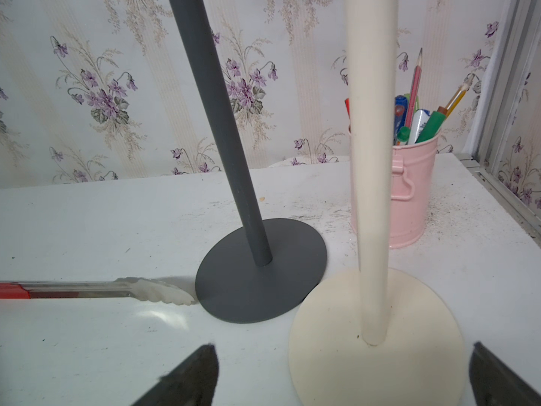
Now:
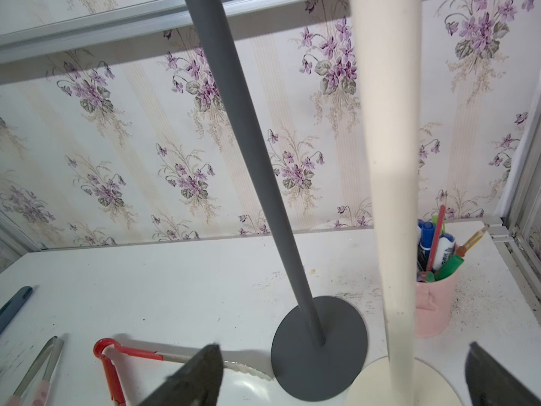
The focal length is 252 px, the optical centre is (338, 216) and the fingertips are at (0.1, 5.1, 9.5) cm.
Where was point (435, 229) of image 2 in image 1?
[408, 100]
